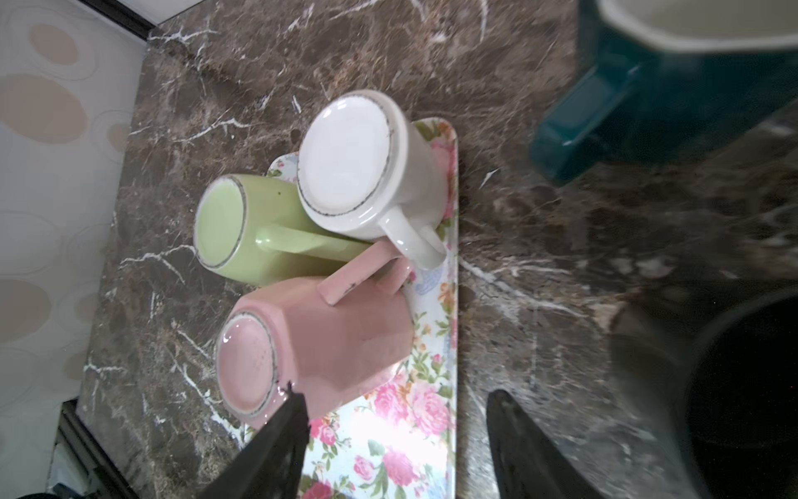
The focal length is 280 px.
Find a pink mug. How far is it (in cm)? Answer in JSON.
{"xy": [317, 333], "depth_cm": 14.4}
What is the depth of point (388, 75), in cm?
26.1
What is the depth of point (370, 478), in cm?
22.2
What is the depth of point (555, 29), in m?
0.20
